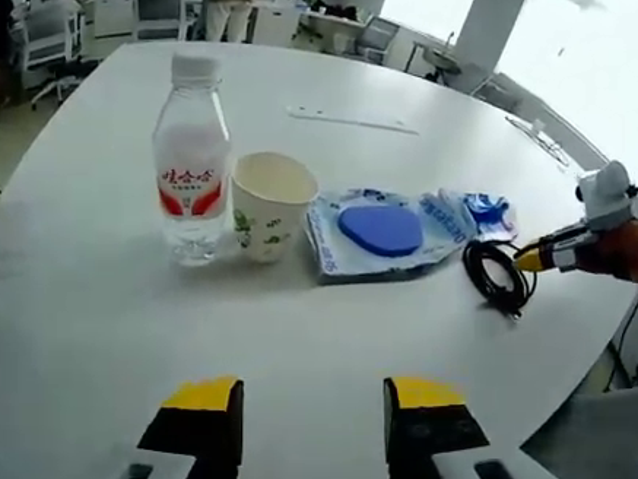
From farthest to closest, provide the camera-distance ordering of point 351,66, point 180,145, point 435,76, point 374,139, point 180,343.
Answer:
point 435,76 → point 351,66 → point 374,139 → point 180,343 → point 180,145

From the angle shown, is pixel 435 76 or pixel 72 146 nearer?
pixel 72 146

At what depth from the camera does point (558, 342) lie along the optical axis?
0.997 feet

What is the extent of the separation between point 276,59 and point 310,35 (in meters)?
4.25

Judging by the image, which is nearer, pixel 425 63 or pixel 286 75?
pixel 286 75

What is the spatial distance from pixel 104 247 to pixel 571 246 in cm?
50.3

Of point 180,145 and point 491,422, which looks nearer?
point 180,145

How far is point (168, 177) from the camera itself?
0.601ft

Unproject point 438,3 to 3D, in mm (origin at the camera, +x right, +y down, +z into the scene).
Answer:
(1456, -2858, 2716)

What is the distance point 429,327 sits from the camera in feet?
0.90

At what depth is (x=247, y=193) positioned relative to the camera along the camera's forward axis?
0.727ft

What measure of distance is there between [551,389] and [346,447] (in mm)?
260

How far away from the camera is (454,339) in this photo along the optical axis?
272 millimetres

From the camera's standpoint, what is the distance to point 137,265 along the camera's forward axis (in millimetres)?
240

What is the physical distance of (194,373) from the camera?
0.19 meters

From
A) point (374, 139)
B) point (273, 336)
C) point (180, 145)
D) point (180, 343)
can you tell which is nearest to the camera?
point (180, 145)

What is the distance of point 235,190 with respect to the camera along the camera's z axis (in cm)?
22.9

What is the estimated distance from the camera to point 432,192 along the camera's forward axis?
457 millimetres

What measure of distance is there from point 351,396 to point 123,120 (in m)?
0.49

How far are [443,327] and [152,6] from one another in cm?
277.7

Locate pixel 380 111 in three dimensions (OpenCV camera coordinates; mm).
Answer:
(140, -290, 650)

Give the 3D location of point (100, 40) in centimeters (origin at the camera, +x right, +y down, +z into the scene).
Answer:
(-339.3, -315.0, 313.6)

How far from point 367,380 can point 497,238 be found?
1.038ft
